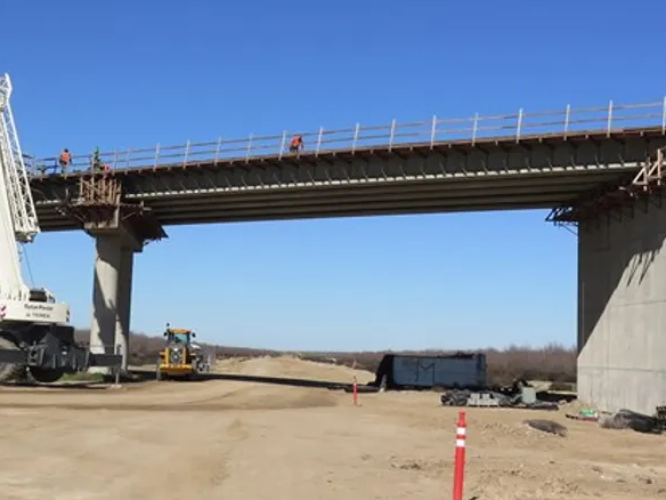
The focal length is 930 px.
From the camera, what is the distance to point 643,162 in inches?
1452

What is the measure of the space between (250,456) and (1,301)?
21213 millimetres

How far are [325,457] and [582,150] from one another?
961 inches

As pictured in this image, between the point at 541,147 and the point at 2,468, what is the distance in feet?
98.7

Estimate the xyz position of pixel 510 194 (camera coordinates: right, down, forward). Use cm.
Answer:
(813, -259, 4416)

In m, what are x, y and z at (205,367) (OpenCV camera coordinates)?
(-8.25, 7.55, 59.81)

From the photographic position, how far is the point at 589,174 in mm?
38706

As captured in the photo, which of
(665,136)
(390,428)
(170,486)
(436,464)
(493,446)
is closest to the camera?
(170,486)

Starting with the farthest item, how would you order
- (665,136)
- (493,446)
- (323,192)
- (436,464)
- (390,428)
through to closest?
(323,192) → (665,136) → (390,428) → (493,446) → (436,464)

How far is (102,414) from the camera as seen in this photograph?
79.2ft

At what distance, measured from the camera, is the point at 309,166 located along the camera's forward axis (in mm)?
44491

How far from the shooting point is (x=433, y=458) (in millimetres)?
18458

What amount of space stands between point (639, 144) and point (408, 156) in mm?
9780

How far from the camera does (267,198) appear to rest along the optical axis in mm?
47410

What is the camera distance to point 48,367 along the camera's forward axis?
3617 cm

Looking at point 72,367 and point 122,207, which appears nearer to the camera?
point 72,367

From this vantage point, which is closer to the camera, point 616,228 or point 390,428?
point 390,428

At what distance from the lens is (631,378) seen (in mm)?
37631

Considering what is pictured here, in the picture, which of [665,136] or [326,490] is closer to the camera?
[326,490]

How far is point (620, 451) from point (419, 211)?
89.8ft

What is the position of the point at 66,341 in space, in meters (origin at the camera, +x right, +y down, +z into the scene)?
(-10.86, 3.76, 37.17)

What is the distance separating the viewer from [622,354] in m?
38.8

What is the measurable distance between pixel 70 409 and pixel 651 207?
77.4ft
